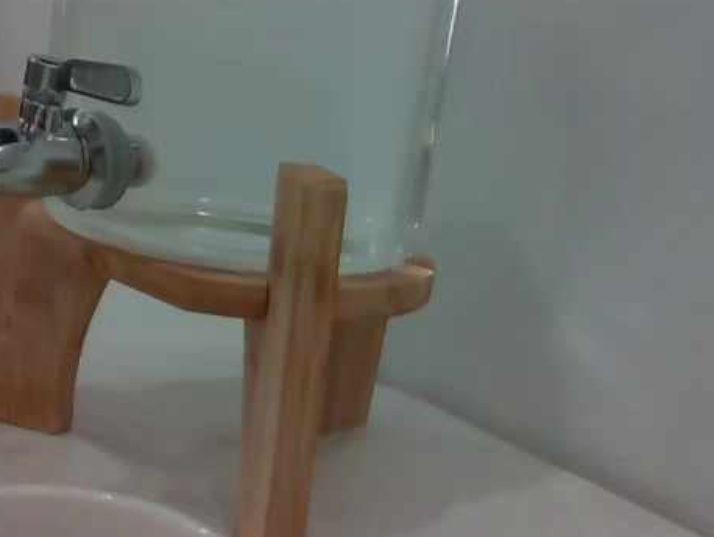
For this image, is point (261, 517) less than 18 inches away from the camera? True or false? True
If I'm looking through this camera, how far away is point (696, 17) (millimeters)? 412 millimeters
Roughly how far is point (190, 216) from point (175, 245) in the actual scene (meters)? 0.016 meters
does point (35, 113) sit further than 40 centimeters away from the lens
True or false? False
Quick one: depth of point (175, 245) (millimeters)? 326 millimeters
